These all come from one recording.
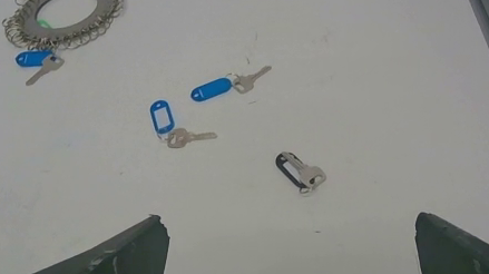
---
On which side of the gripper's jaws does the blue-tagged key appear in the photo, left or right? left
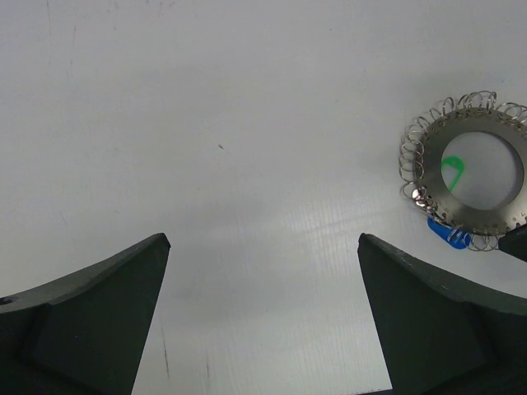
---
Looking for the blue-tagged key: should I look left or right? right
